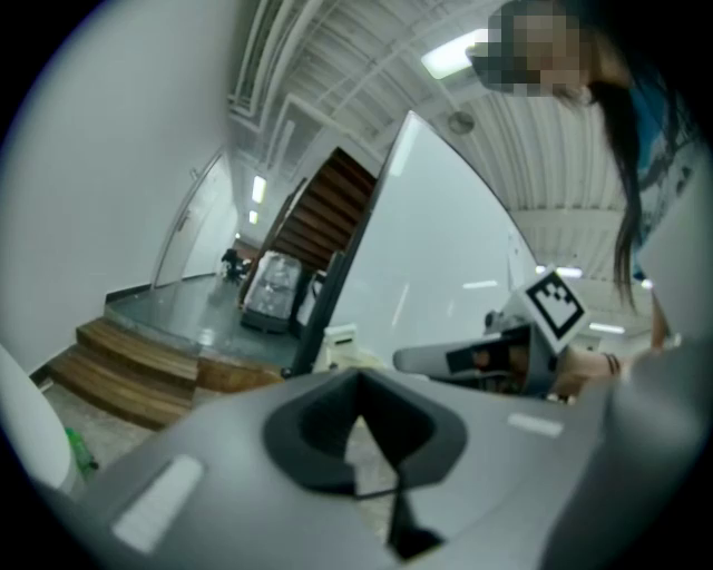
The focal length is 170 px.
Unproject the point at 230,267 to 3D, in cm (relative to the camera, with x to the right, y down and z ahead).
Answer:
(-335.8, -44.1, 379.0)

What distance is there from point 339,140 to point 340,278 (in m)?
1.90

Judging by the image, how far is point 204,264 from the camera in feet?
9.85

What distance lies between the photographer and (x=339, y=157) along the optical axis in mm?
1641

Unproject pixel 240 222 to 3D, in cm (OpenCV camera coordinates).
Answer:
(-318.8, -169.4, 385.8)

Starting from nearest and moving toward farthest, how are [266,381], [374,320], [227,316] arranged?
[374,320] → [266,381] → [227,316]

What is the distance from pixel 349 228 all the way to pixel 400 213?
8.251ft

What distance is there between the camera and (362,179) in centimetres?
191.5

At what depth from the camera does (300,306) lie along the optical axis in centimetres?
218.1

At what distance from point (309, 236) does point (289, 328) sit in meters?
1.50

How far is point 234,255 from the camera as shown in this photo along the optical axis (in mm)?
3764

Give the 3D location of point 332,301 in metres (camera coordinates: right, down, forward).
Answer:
(-0.047, 0.031, 0.306)

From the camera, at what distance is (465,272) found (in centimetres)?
45.1

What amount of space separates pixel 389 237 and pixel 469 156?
1949 mm

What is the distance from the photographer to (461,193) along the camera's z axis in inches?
18.18

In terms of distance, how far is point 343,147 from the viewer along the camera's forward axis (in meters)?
1.53

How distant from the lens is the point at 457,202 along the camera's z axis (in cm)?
44.9

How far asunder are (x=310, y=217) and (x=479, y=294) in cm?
256.1

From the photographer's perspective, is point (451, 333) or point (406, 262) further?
point (451, 333)

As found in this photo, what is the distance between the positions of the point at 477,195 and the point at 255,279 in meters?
2.34

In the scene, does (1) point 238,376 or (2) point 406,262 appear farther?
(1) point 238,376

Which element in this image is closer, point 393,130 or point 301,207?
point 393,130

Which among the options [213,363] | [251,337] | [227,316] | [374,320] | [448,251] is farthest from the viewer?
[227,316]
